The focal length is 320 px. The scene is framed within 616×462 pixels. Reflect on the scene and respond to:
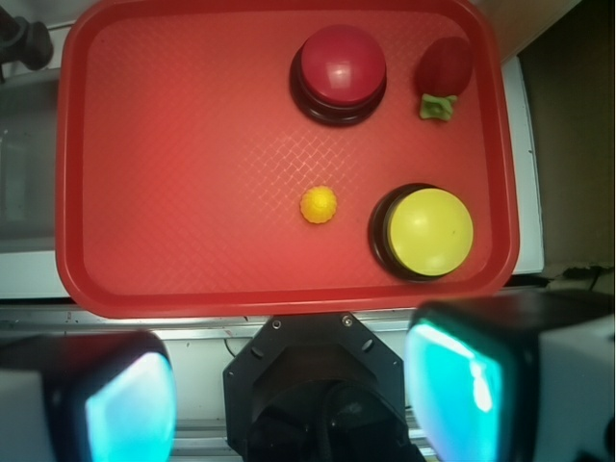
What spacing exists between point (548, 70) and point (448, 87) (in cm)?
11.0

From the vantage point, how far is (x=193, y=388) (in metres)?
0.278

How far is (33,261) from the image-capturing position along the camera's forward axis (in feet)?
0.903

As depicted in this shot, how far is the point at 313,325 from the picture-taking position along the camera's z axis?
0.269m

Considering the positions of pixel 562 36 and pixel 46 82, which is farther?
pixel 46 82

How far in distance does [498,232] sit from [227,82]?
284 millimetres

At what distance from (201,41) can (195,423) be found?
13.88 inches

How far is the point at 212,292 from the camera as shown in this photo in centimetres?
28.0

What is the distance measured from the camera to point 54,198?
0.279m

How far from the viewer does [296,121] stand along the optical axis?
0.945 feet

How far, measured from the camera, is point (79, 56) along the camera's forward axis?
273 millimetres

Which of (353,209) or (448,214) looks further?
(353,209)

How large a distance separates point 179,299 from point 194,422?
113 mm

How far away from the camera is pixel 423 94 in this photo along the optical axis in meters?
0.278

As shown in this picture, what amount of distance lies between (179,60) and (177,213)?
14.4cm

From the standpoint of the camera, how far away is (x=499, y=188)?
28.0 centimetres

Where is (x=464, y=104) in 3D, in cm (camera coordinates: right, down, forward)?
(16.2, -12.4, 29.0)

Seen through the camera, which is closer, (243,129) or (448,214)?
(448,214)

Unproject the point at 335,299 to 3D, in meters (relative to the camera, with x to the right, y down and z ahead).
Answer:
(0.036, 0.054, 0.267)

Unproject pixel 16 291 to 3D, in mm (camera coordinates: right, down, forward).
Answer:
(-255, 52, 273)

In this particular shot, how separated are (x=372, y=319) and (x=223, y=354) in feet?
0.455
